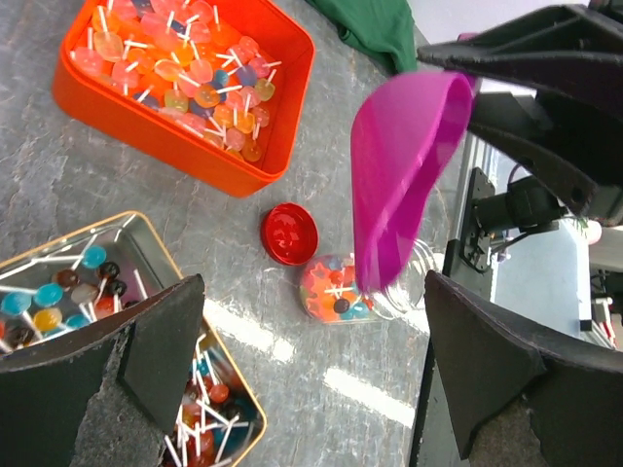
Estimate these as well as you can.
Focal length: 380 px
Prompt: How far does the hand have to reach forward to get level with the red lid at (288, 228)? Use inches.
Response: 7.1 inches.

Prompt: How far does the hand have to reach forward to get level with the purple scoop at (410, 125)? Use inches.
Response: 1.4 inches.

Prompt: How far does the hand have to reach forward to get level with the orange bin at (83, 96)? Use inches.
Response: 6.5 inches.

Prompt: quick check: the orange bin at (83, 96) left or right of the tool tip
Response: Left.

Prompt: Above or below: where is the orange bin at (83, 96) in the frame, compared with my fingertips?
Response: Above.

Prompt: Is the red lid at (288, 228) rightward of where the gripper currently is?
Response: No.

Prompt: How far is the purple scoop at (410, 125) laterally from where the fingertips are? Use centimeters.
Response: Right 3.5 centimeters.

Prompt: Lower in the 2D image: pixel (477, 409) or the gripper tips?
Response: Pixel (477, 409).

